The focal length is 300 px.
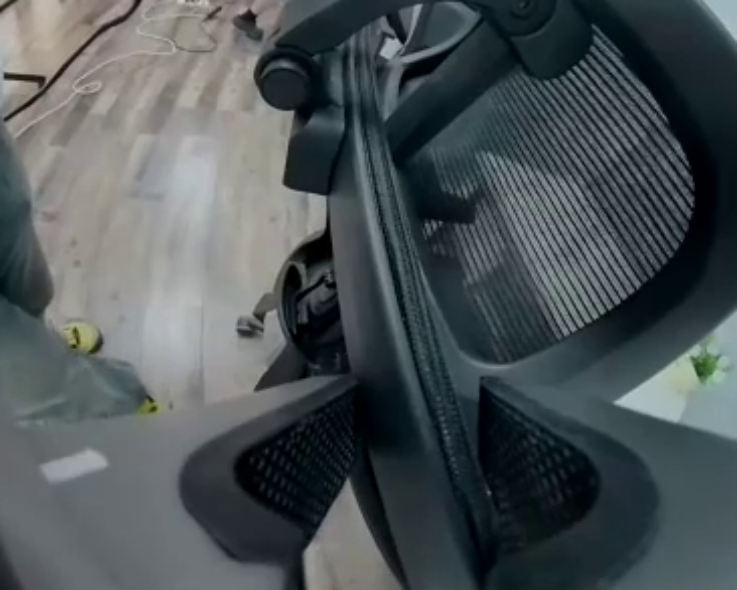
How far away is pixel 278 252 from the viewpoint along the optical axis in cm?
117.3

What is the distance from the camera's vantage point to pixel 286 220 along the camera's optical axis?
1.237m

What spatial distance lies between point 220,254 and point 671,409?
1451 mm

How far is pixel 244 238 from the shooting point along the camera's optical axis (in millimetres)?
1139

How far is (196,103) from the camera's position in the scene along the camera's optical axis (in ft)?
4.145

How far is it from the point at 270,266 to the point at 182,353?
0.423m

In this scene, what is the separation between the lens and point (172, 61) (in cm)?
129.0

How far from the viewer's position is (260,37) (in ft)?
5.431

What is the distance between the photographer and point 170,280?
976mm

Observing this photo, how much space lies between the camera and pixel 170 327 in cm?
93.0

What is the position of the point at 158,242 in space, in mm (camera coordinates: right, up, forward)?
(-751, 156, 1001)

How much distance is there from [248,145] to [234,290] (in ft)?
2.337

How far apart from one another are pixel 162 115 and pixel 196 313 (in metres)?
0.965

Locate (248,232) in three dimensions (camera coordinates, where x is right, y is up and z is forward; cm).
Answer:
(-46.7, 22.8, 115.4)

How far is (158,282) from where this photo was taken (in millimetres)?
958

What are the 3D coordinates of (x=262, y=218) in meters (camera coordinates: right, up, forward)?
(-0.432, 0.295, 1.199)
